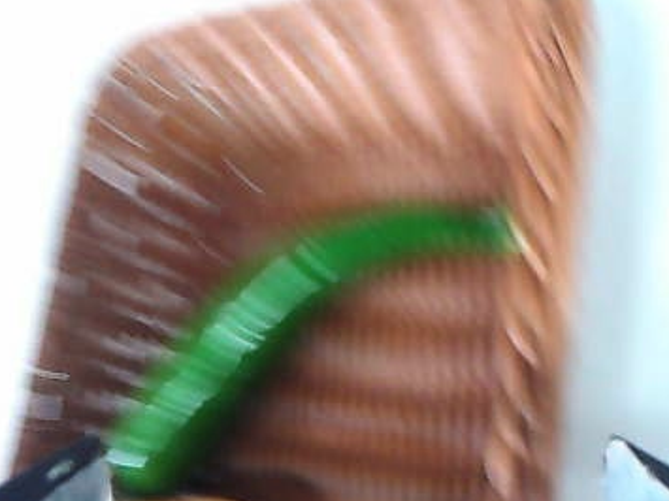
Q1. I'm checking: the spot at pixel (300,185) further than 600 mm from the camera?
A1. no

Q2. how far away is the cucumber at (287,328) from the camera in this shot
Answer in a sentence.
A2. In this image, the depth of the cucumber at (287,328) is roughly 286 mm.

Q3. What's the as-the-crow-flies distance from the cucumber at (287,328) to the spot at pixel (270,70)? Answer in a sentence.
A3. The cucumber at (287,328) and the spot at pixel (270,70) are 96 mm apart.

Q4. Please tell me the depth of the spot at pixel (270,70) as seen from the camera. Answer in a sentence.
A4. In camera coordinates, the spot at pixel (270,70) has a depth of 313 mm.

